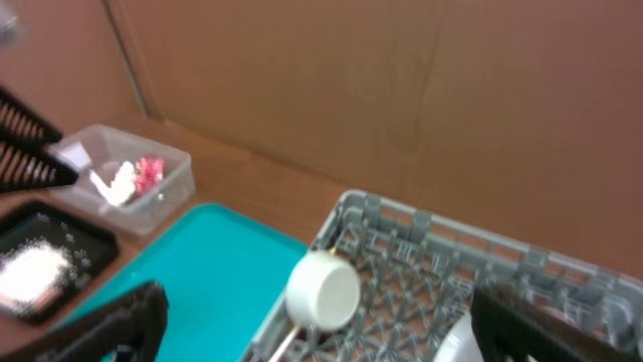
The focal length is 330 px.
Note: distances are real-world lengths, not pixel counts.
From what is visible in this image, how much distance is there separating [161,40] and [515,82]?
2.698 feet

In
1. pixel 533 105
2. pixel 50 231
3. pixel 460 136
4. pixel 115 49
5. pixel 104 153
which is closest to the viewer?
pixel 533 105

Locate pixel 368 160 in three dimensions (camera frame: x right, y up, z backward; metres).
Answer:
(0.110, 0.042, -0.725)

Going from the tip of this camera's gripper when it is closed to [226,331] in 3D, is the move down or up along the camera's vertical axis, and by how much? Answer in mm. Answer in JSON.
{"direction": "down", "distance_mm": 210}

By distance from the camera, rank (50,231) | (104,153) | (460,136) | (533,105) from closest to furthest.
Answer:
1. (533,105)
2. (460,136)
3. (50,231)
4. (104,153)

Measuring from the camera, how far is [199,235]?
2.208ft

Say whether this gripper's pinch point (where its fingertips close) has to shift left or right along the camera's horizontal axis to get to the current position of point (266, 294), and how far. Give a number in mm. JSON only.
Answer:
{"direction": "left", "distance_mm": 91}

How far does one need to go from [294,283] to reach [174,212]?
1.305 ft

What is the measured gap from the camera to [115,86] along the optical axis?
1011 millimetres

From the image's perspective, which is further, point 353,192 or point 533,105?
point 353,192

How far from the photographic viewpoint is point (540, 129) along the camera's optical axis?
20.34 inches

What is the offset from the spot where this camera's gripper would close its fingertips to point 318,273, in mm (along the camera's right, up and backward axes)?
(1, -96, -361)

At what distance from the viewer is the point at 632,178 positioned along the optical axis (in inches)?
19.45

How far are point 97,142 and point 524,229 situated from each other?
996 mm

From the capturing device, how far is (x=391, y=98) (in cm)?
61.1

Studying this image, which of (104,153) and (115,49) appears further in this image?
(115,49)

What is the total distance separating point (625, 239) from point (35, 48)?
1.32 meters

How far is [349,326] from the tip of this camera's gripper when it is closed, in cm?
47.3

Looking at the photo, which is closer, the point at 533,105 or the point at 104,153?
the point at 533,105

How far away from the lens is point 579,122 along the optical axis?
0.48m

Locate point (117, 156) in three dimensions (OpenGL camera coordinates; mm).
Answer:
(-523, 59, -840)

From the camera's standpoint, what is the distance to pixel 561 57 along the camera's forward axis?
1.476 ft

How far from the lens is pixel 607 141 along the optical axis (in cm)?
48.1

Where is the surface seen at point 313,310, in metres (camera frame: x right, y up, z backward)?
(-0.006, -0.177, -0.439)

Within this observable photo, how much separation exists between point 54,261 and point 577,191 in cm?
95.7

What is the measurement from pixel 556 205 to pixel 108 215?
2.817 ft

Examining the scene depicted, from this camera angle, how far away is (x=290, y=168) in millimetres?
849
